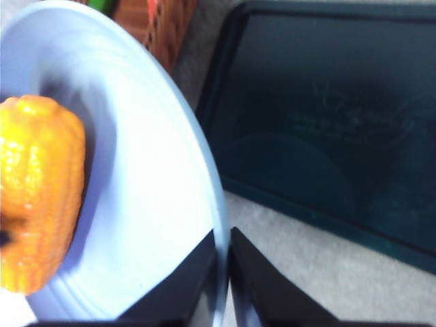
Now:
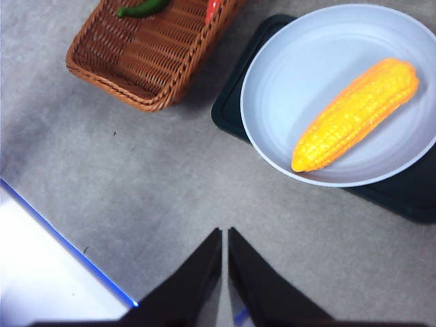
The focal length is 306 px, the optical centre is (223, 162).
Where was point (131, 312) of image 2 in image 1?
on the gripper
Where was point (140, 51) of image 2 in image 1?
hidden
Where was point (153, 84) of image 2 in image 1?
hidden
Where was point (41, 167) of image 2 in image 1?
hidden
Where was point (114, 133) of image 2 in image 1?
hidden
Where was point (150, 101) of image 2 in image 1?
hidden
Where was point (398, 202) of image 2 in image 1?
out of view
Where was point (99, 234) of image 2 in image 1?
out of view
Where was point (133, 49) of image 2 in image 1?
hidden
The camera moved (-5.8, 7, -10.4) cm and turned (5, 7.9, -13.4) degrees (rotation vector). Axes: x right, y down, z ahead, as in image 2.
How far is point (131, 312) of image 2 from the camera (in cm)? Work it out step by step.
In image 1: it moves with the camera, so can't triangulate
Depth by eye: about 6.8 cm
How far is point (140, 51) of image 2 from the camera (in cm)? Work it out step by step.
In image 1: hidden, so can't triangulate
Depth by eye: about 44.6 cm
